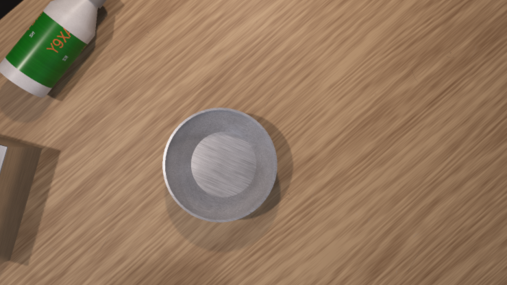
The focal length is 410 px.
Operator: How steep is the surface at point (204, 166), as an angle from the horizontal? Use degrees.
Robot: 0
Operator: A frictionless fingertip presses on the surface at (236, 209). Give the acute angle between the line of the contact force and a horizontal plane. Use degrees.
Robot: 30
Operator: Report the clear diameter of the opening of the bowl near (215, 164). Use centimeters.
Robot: 12.6
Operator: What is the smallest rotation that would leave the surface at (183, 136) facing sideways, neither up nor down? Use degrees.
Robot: 30
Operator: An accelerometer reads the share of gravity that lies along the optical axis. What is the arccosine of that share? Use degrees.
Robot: 3
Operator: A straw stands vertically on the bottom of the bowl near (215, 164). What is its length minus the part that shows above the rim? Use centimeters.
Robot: 3.8
